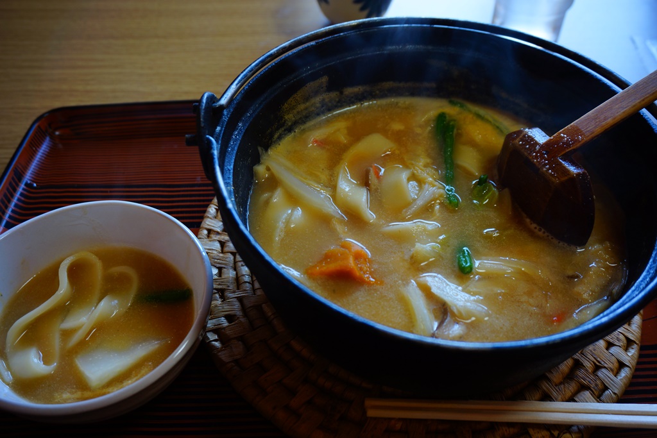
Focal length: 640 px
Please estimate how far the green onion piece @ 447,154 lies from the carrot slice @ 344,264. 0.099 m
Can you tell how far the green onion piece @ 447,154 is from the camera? 0.344 m
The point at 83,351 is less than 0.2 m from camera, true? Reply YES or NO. NO
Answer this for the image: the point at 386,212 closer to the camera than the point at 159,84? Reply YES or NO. YES
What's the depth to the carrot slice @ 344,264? 0.284 m
